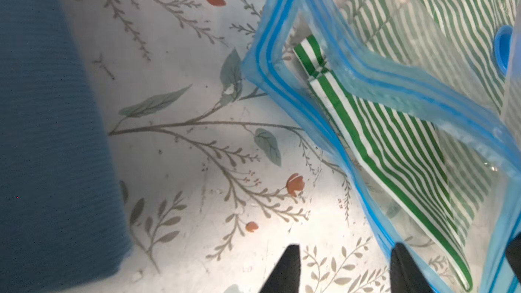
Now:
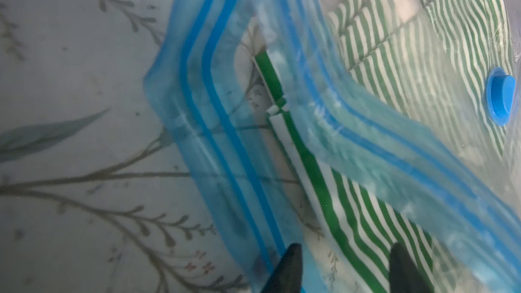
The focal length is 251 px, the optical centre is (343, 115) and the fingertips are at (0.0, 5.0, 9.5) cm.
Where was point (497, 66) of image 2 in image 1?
[505, 24]
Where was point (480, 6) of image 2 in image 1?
out of view
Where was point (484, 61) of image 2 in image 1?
[489, 22]
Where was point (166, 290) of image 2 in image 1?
[234, 192]
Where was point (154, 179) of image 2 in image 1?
[220, 125]
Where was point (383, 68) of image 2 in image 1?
[387, 43]
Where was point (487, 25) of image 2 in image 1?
out of view
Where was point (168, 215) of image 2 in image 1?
[230, 147]
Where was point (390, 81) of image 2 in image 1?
[395, 50]
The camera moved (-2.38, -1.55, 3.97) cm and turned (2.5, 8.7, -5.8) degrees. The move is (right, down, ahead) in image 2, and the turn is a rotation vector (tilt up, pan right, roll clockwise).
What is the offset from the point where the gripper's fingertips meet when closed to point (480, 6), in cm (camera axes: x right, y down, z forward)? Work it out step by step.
Same point in image 1: out of view, so can't triangulate
Estimated depth ~ 25.4 cm
Right of the camera ~ 13.9 cm
Down from the camera ~ -10.3 cm
Offset = (right, down, depth) - fingertips = (13.9, -10.3, 25.4) - (0.0, 5.0, 9.5) = (13.9, -15.3, 15.9) cm
Would the fingertips close on that exact spot? no
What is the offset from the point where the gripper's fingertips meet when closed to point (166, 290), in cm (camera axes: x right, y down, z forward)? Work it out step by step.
Same point in image 1: (234, 192)
Lens distortion: small
Without the rotation = (234, 192) rotated by (-2.5, -8.7, 5.8) degrees = (174, 197)
Disparity in y = 197 - 290 = -93 px
Pixels from centre = 197 - 115 = 82 px
Depth = (focal length * move down - pixels from centre * move ahead) / disparity = (251 * (-1.55) - 82 * 3.97) / (-93) = (-389.05 - 325.54) / (-93) = -714.59 / (-93) = 7.7 cm
Right of the camera ~ -5.4 cm
Down from the camera ~ 5.0 cm
Offset = (right, down, depth) - fingertips = (-5.4, 5.0, 7.7) - (0.0, 5.0, 9.5) = (-5.4, 0.0, -1.8) cm
Would the fingertips close on that exact spot? no
